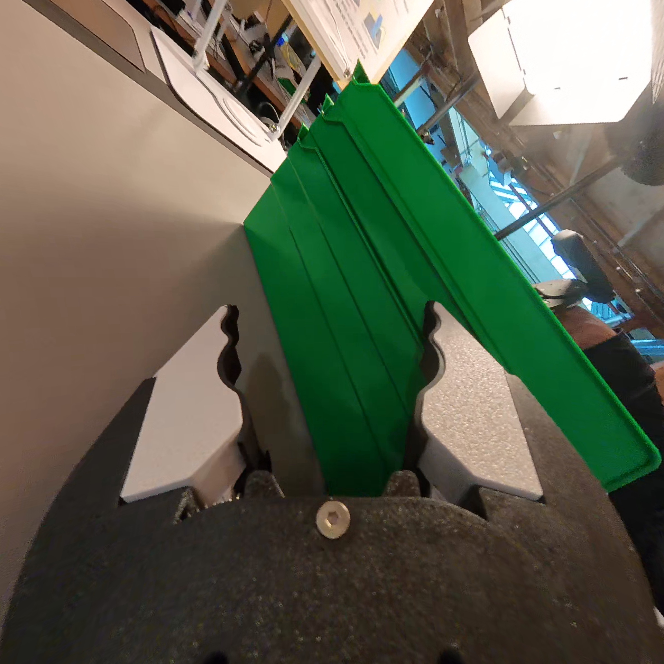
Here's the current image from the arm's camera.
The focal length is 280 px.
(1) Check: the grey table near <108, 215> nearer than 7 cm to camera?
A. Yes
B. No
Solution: B
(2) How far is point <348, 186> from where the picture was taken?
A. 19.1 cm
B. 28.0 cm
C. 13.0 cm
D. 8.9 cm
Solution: A
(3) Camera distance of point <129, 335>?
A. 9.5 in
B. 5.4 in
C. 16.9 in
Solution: B
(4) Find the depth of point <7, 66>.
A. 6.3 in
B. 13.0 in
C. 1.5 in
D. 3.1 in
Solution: A
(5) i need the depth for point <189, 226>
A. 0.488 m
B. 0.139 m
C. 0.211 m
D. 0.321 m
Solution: C
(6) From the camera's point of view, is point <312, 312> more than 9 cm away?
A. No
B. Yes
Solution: B
